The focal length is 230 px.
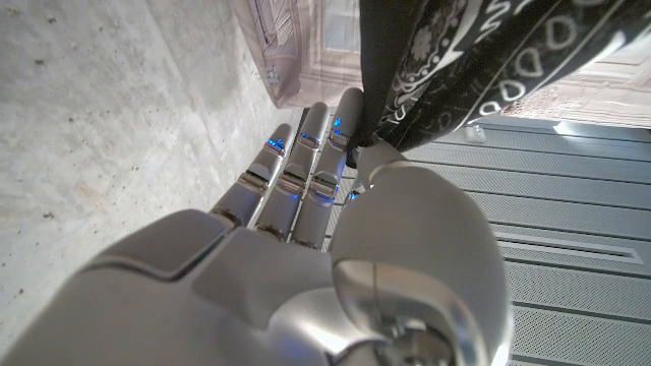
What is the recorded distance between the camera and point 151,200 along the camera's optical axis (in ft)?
1.59

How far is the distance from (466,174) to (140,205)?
5.332 ft

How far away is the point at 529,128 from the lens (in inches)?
67.68

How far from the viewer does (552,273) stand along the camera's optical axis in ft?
3.67

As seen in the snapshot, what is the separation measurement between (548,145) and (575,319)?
3.731 ft

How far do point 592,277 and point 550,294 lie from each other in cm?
26.3

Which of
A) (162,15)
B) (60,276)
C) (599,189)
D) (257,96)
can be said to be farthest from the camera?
(599,189)

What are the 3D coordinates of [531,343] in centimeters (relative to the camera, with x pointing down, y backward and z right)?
(59.3, -95.4, 85.0)

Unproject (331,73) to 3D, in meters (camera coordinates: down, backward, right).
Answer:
(-0.312, -0.651, 0.004)

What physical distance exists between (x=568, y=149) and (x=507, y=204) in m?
0.77

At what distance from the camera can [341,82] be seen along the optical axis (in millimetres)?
654

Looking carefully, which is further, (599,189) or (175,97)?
(599,189)

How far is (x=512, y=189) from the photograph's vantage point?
4.613ft

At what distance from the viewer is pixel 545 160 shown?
5.067ft

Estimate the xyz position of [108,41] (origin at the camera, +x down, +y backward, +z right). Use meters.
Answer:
(-0.230, -0.375, -0.367)

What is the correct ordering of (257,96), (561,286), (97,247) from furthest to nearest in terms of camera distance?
1. (561,286)
2. (257,96)
3. (97,247)

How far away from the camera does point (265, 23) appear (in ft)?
2.06

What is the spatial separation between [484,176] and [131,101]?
1.72 metres

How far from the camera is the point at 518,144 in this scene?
1624 mm

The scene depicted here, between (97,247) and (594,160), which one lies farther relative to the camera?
(594,160)

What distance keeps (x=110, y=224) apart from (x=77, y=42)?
0.882ft

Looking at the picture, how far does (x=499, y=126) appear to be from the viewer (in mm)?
1728

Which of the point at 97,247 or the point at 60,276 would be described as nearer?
the point at 60,276
